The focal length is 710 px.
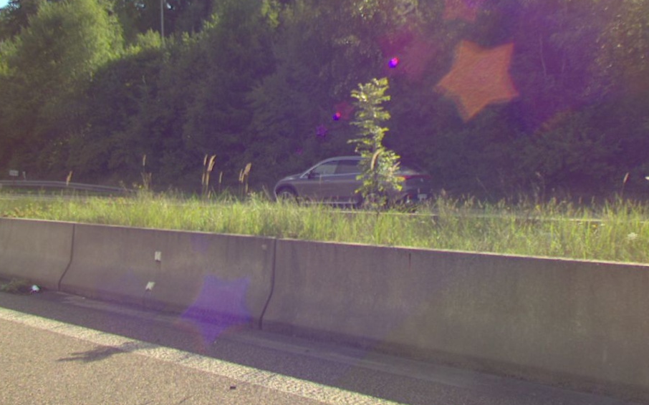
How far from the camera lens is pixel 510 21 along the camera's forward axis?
87.7ft

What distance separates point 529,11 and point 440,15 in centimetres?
389

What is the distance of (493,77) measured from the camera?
99.7ft

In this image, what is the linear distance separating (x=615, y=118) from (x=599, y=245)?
23109mm

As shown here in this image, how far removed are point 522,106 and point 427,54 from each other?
4258mm

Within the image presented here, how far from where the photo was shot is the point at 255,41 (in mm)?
37831

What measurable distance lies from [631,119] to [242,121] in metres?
18.7

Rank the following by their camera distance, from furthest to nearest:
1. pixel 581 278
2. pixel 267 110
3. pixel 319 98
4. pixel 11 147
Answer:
pixel 11 147 → pixel 267 110 → pixel 319 98 → pixel 581 278

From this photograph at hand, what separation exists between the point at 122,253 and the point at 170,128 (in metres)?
35.1

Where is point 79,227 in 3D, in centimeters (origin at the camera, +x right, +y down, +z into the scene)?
(-311, 30, 888)

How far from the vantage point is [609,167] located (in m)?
26.0

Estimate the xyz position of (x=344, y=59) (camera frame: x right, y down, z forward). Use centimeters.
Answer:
(85, -628, 3226)

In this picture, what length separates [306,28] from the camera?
34.5m

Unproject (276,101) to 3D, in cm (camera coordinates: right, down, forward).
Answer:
(-249, -497, 3582)

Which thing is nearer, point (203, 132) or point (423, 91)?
point (423, 91)

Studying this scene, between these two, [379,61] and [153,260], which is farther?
[379,61]

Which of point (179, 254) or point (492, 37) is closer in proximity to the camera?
point (179, 254)

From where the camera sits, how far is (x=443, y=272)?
578 centimetres

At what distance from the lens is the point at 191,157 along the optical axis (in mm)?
40578

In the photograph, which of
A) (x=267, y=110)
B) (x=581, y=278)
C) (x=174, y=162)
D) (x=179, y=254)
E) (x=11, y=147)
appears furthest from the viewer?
(x=11, y=147)

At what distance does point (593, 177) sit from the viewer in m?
27.0

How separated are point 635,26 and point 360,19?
1139cm

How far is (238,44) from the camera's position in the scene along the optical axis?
38.9m
